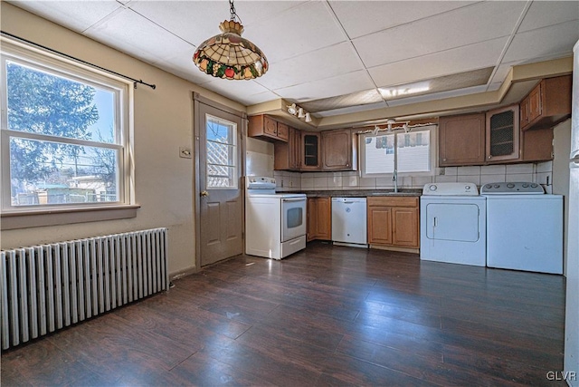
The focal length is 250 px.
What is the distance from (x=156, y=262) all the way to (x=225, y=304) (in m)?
0.82

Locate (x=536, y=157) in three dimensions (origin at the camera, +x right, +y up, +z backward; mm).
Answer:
(3078, 450, -3141)

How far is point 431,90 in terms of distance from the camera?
326cm

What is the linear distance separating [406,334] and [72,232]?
2.56 meters

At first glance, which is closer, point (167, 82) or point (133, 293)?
point (133, 293)

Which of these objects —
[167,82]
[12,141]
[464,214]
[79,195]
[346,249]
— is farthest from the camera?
[346,249]

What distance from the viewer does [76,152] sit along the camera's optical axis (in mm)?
2047

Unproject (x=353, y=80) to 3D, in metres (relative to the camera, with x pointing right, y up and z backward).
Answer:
(0.73, 1.30, -2.91)

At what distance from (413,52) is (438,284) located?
2246 mm

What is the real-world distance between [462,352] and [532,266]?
2271mm

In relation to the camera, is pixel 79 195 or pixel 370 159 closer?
pixel 79 195

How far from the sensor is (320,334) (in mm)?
1677

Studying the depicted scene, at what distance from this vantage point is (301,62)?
2508mm

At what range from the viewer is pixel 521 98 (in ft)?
10.1

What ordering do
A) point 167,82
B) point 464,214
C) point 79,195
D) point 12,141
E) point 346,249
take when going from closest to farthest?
point 12,141 < point 79,195 < point 167,82 < point 464,214 < point 346,249

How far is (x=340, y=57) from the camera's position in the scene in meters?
2.41

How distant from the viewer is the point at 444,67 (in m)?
2.57

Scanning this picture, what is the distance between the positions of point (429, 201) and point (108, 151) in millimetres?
3778

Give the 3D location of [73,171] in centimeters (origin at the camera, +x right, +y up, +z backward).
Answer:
(-174, 17, -203)

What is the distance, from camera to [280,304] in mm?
2119

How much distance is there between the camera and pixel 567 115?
99.5 inches

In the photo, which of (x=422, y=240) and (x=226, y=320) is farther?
(x=422, y=240)

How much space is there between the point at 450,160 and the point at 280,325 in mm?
3460
